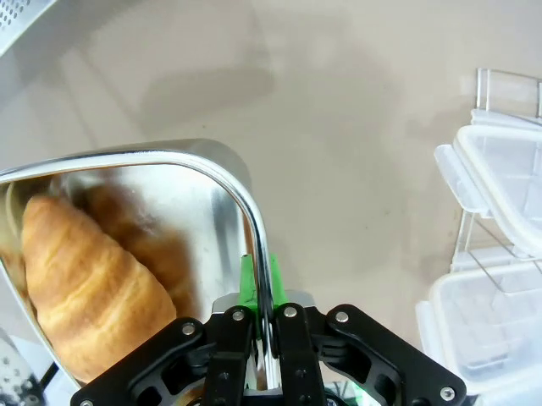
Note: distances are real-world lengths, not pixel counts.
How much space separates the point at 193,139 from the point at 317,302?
231 mm

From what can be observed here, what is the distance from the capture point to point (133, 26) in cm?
23.6

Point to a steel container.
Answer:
(213, 160)

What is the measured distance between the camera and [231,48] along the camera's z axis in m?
0.242

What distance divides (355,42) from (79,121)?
28.9 cm

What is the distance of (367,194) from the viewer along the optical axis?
290 millimetres

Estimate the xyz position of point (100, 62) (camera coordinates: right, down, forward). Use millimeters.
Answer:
(-171, -148, 253)

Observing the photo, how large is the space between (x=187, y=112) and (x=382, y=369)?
0.260m

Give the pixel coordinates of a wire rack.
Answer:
(465,245)

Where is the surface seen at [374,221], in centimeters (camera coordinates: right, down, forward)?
(10.5, 1.2, 30.2)

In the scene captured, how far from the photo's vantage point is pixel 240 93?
26.0 centimetres

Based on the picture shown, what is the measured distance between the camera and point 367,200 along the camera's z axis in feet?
0.962

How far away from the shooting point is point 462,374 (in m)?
0.202

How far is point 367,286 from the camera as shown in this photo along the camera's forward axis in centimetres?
33.8

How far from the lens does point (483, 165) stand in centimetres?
17.4

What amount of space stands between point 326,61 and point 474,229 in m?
0.240

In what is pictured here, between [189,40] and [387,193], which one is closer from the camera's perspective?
[189,40]

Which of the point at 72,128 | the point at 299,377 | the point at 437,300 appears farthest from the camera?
the point at 72,128

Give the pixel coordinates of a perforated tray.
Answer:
[19,13]

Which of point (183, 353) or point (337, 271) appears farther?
point (337, 271)
